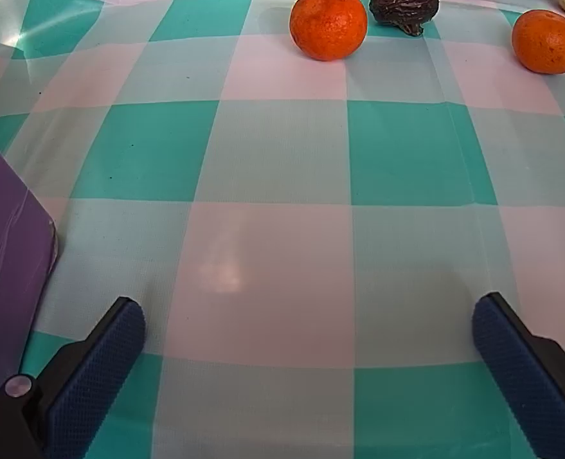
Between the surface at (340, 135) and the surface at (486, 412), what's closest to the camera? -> surface at (486, 412)
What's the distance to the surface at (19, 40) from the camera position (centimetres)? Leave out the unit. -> 21.1
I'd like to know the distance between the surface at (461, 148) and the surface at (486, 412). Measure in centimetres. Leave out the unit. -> 10.3
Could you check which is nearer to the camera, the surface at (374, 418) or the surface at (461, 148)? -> surface at (374, 418)
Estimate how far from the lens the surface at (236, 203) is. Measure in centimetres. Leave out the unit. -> 14.1
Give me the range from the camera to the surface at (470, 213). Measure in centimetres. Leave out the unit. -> 13.2
